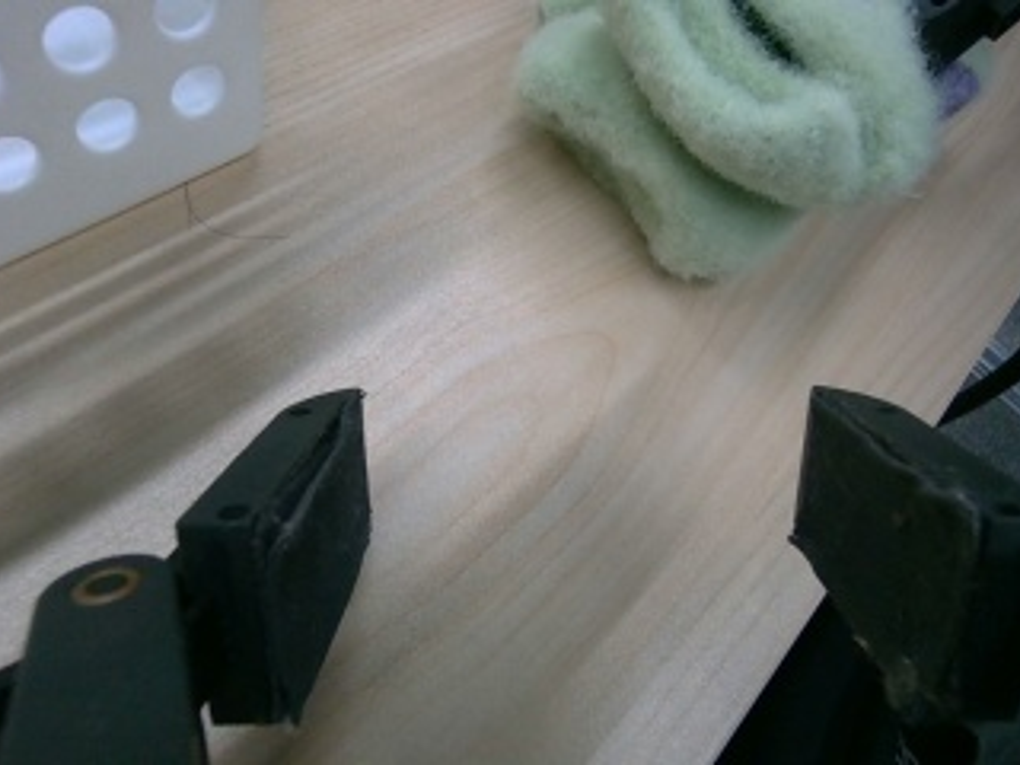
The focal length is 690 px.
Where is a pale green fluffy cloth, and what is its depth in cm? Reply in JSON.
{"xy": [731, 135], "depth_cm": 11.7}
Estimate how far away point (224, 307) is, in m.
0.12
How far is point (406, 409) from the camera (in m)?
0.12
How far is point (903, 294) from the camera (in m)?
0.17
